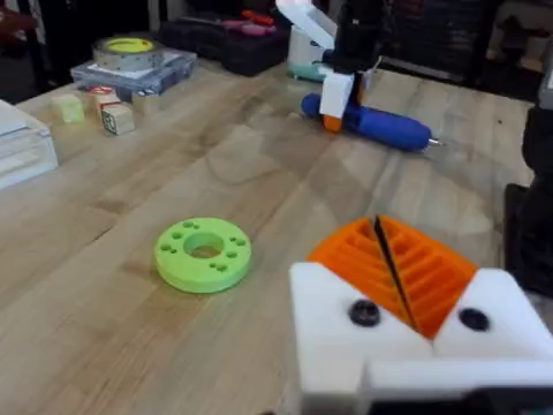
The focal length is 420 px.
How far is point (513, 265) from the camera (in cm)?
42.1
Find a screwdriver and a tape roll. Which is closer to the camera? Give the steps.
Screwdriver: at (385, 127), depth ≈ 61.0 cm
Tape roll: at (129, 53), depth ≈ 68.2 cm
Comparison: 61.0 < 68.2
Closer to the camera: screwdriver
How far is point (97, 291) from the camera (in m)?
0.36
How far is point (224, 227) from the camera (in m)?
0.41
